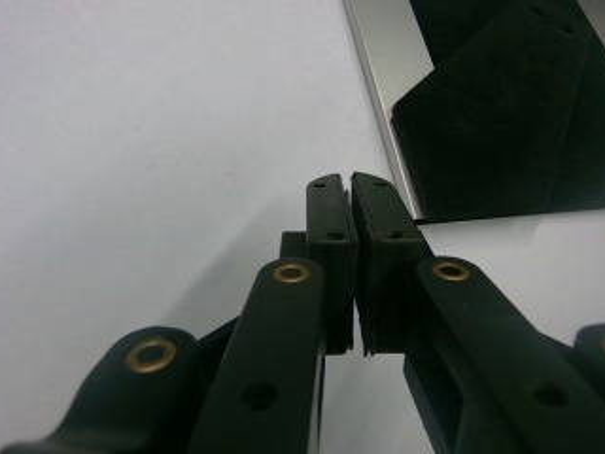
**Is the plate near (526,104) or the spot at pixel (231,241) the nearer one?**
spot at pixel (231,241)

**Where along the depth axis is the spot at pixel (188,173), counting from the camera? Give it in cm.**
13.6

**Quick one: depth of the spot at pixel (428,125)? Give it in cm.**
16.1

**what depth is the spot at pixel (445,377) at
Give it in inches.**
2.7

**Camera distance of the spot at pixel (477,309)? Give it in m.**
0.065

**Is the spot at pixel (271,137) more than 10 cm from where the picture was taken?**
yes

